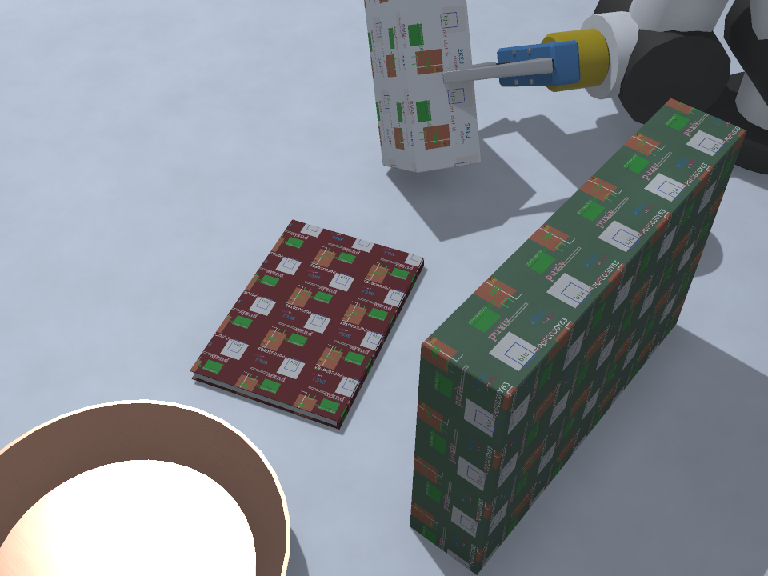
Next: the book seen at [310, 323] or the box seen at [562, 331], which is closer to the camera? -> Pretty sure it's the box.
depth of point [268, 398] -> I'd estimate 76.2 cm.
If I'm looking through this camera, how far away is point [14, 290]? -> I'd estimate 85.2 cm.
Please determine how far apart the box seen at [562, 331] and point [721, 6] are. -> I'd say 49.3 cm.
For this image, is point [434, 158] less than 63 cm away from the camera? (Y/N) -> N
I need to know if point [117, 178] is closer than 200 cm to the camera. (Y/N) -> Y
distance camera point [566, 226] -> 60.7 cm or so.
